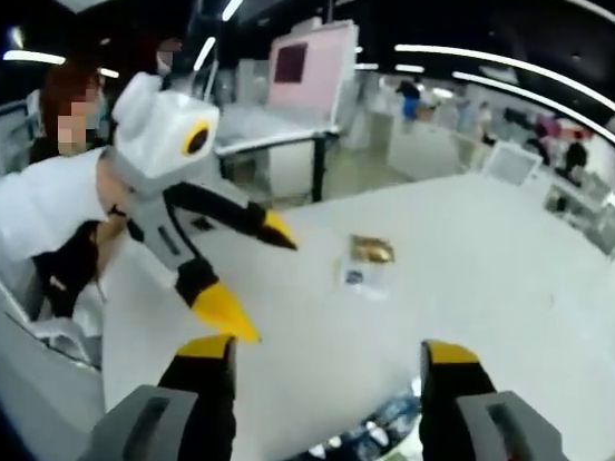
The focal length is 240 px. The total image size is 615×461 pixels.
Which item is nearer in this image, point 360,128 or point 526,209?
point 526,209

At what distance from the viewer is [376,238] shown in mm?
362

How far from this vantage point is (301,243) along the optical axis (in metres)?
0.351

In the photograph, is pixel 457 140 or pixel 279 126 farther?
pixel 457 140

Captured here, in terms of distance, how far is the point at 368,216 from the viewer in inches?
16.74

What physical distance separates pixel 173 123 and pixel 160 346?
21.4 cm

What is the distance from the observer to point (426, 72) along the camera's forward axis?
283.4cm

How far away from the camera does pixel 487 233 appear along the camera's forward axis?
394mm

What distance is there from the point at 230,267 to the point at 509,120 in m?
3.862

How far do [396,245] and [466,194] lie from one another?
0.403m

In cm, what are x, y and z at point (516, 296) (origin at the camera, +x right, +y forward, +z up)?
(31.7, 24.5, -10.3)

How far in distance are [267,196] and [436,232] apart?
1.612m

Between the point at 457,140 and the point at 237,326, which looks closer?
the point at 237,326

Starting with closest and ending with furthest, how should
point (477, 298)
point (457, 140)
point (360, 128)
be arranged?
point (477, 298), point (457, 140), point (360, 128)

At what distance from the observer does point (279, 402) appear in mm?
161

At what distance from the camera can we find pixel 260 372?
0.608 feet

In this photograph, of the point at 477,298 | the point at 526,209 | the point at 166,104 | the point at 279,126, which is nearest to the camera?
the point at 166,104

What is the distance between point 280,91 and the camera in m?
0.577

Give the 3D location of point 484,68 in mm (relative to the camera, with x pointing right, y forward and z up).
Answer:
(2549, 2115, 2428)

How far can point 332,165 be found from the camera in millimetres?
2875

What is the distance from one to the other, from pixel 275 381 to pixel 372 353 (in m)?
0.097

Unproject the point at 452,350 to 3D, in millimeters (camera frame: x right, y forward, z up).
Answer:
(59, 74, -50)
